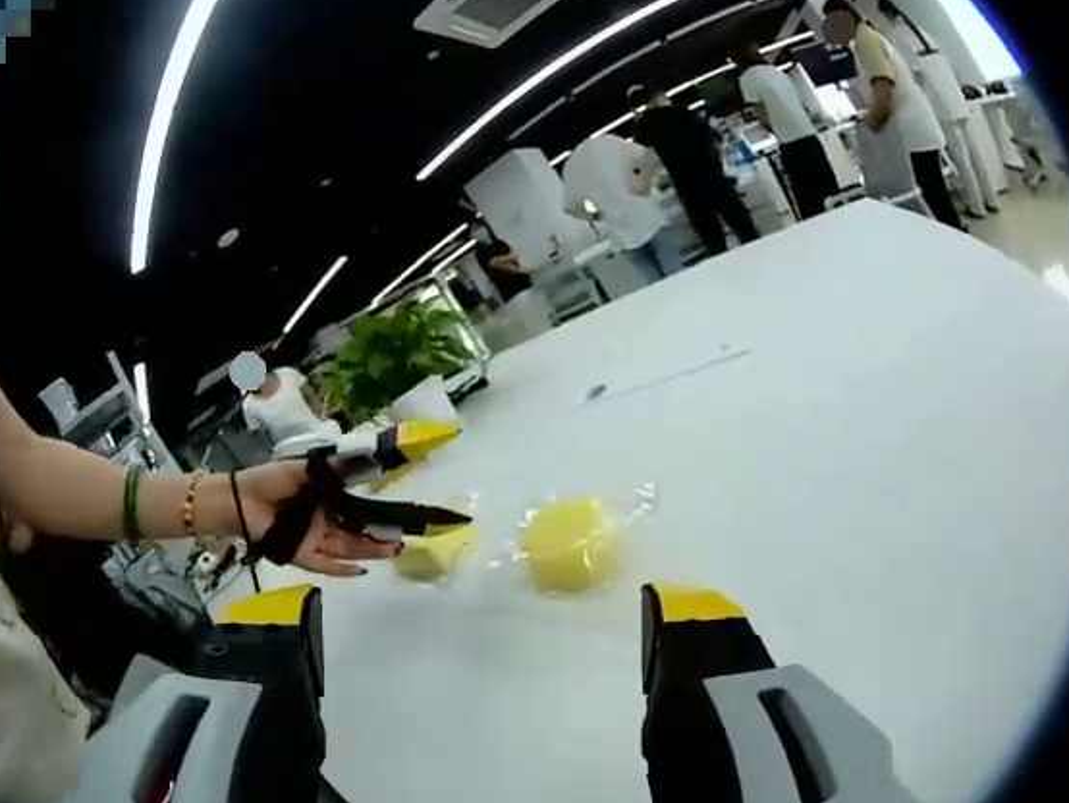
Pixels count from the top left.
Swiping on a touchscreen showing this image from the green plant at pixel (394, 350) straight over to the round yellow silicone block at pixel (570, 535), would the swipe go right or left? Right.
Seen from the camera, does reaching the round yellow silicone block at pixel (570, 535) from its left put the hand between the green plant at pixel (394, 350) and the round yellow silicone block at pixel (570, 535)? Yes.
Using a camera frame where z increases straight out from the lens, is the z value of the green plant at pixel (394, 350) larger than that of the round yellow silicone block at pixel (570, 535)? Yes.
